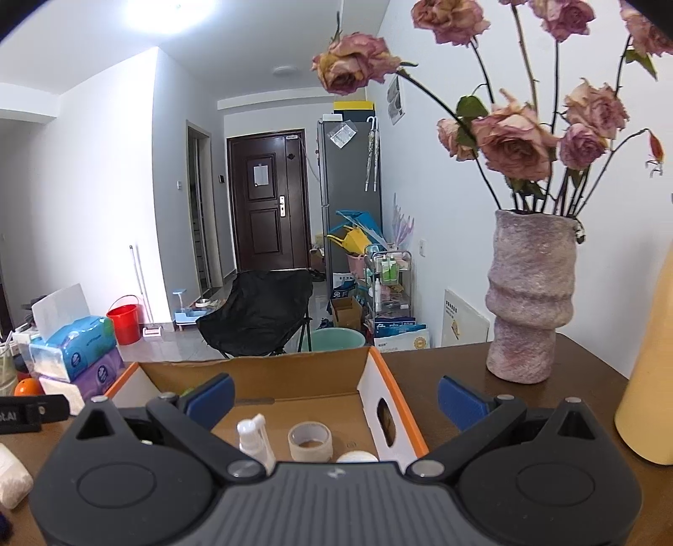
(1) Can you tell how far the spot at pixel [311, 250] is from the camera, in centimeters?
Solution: 459.7 cm.
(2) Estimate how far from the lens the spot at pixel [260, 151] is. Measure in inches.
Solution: 162.7 in.
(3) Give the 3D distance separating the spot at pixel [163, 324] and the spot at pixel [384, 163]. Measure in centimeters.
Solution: 246.4 cm.
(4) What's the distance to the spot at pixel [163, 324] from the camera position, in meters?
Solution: 2.585 m.
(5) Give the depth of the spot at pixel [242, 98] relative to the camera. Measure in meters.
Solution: 3.621 m.
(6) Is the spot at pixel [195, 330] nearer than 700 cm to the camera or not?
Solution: Yep.
